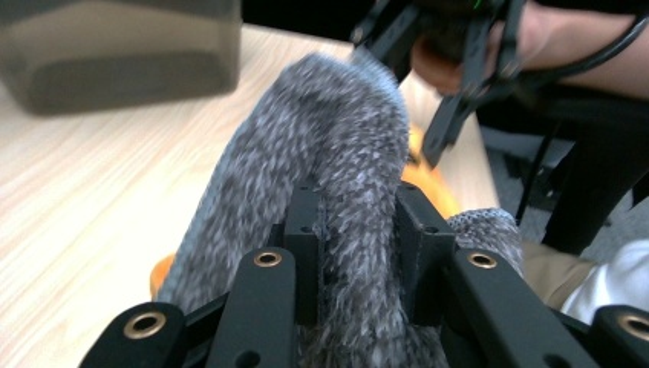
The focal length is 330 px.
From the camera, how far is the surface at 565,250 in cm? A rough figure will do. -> About 48 cm.
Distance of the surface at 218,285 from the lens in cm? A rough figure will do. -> About 10 cm.
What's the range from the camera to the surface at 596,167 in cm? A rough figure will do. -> About 41 cm.
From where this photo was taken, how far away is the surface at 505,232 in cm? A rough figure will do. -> About 10 cm.
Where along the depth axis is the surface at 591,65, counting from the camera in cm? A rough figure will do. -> About 28 cm.
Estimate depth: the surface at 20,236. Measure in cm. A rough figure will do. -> About 21 cm.
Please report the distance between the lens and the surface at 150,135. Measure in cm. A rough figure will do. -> About 29 cm.
